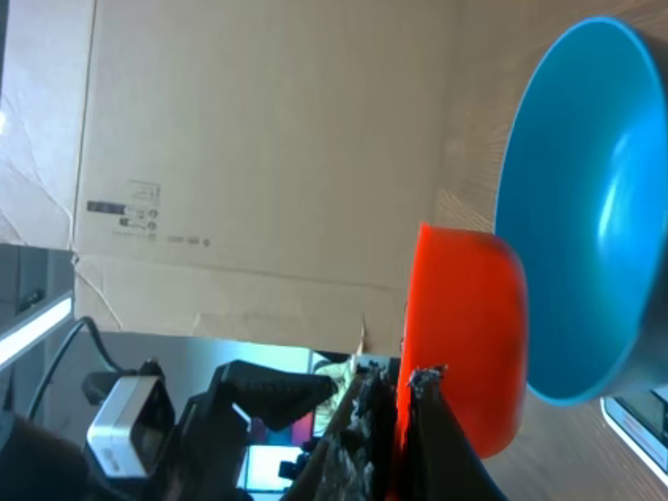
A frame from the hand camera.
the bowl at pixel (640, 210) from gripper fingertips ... 23 cm.
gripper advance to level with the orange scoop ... 2 cm.
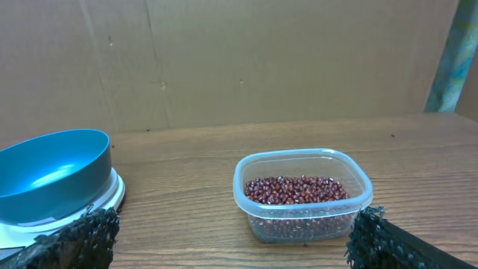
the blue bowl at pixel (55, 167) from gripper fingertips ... 42 cm.
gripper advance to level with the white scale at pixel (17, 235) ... 15 cm.
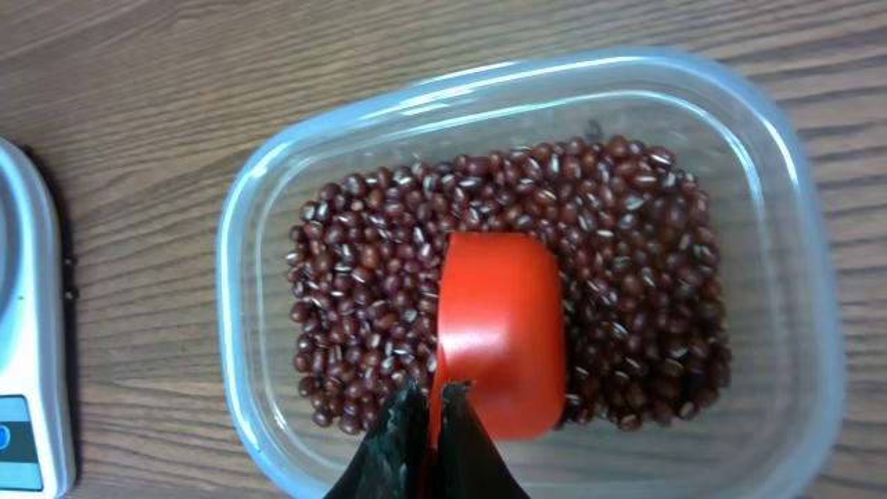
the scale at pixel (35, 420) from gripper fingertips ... 27 cm.
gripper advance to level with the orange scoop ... 3 cm.
